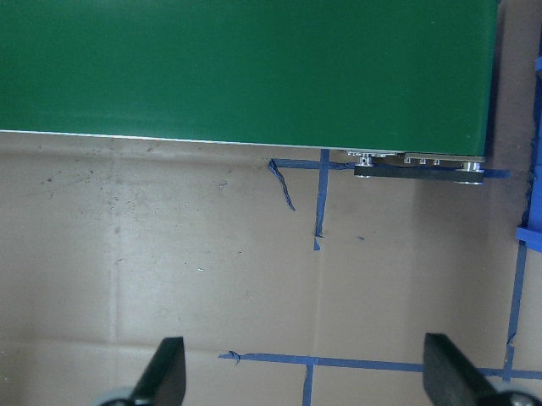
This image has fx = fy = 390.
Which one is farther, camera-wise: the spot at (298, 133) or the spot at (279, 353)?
The spot at (279, 353).

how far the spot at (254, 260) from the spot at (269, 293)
Roughly 1.8 in.

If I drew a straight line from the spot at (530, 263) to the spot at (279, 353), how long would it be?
Roughly 12.6 in.

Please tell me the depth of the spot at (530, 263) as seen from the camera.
Roughly 18.2 in.

